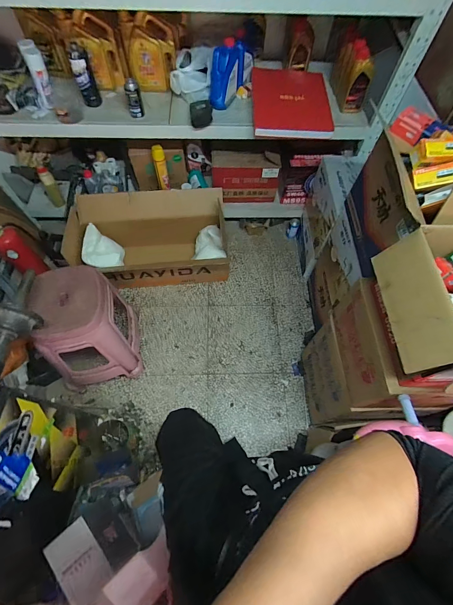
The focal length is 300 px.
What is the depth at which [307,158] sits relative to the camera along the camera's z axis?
5.067ft

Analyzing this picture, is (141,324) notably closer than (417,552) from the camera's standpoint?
No

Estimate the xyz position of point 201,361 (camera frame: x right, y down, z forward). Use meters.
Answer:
(-0.129, 0.306, 1.550)

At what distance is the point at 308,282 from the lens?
68.29 inches

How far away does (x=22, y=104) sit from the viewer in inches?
51.13

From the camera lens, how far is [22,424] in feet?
2.830

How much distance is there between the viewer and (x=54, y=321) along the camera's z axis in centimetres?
108.0

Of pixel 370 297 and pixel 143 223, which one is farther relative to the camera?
pixel 143 223

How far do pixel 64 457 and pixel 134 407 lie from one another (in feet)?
1.223

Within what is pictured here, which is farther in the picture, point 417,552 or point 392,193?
point 392,193

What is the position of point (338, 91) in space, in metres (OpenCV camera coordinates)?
(0.506, -0.951, 1.338)

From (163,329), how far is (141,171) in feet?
2.934

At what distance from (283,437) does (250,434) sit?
0.161m

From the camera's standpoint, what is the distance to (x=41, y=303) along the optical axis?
44.21 inches

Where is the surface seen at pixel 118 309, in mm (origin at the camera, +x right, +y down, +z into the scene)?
(-591, 36, 1616)

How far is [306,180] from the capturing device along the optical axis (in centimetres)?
164.4

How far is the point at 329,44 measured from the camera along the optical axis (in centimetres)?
150.5

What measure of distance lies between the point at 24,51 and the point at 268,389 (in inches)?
70.86

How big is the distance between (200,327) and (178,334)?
0.130 metres

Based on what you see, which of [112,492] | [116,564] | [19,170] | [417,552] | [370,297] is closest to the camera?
[417,552]

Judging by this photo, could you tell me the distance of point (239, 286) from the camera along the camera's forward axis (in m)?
1.754

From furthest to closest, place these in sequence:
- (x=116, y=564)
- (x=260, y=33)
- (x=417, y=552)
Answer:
(x=260, y=33)
(x=116, y=564)
(x=417, y=552)

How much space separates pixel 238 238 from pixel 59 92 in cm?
111.5
